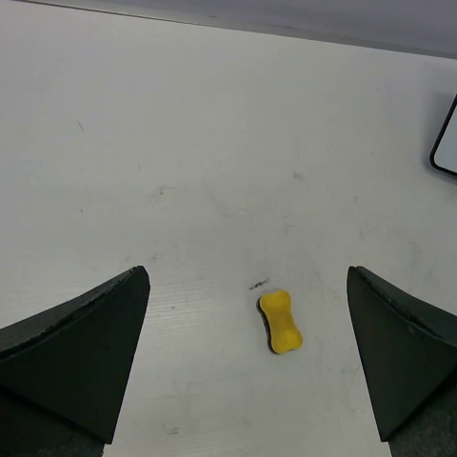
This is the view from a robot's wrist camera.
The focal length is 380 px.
Lateral offset, tool tip to the yellow eraser? Roughly is fine.
Answer:
3 centimetres to the right
Need depth of the yellow eraser from the camera. Roughly is fine.
Answer:
around 44 centimetres
